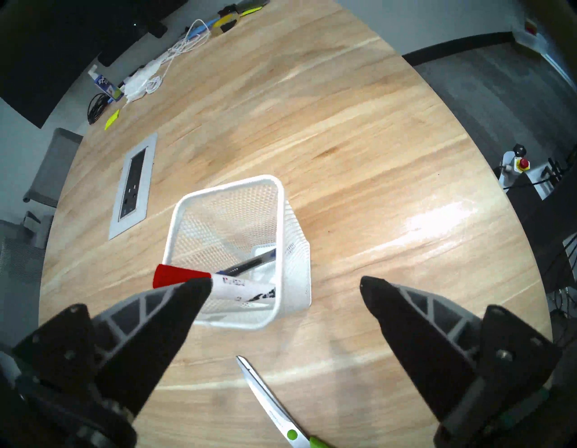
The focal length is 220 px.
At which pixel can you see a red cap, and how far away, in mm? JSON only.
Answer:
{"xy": [179, 275], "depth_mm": 140}

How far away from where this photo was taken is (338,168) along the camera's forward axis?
0.857ft

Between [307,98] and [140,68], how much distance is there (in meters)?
1.061

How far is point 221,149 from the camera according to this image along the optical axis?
1.191ft

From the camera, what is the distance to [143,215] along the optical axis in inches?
14.83

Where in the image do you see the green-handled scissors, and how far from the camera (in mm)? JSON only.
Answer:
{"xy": [271, 403], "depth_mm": 185}

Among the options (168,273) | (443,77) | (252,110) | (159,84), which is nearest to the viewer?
(168,273)

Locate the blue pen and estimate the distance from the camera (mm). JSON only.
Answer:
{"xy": [253, 262], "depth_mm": 204}

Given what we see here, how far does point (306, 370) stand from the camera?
19.2 cm

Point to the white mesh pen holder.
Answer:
[224,186]

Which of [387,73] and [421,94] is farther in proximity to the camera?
[387,73]

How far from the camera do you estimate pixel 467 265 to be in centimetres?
17.4

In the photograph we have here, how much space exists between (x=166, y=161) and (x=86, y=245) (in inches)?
11.28

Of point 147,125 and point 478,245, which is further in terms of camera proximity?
point 147,125

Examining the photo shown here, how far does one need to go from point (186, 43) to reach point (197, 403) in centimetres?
109.0

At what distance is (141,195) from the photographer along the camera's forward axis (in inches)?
15.98

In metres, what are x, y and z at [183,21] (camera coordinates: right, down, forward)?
(-0.462, -0.895, 0.796)

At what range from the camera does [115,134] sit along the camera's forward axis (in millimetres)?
638

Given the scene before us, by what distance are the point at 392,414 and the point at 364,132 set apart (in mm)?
296

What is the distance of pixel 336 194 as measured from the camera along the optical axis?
9.82 inches

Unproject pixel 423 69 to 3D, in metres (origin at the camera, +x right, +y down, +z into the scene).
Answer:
(0.859, -0.963, 1.192)
